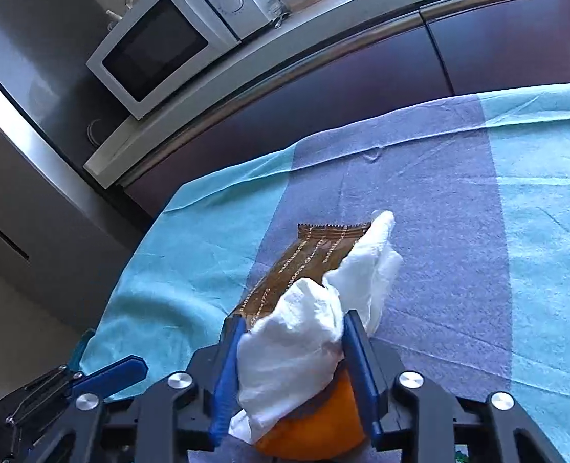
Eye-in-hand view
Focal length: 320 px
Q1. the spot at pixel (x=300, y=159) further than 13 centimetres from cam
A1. Yes

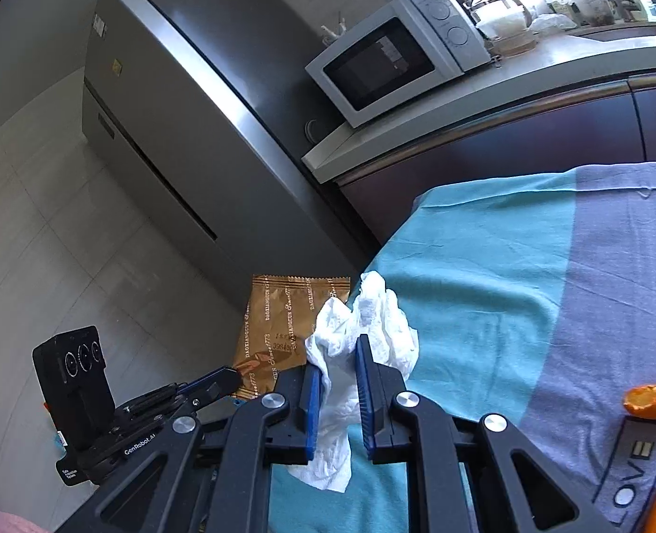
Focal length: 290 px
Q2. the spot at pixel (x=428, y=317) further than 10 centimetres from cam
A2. Yes

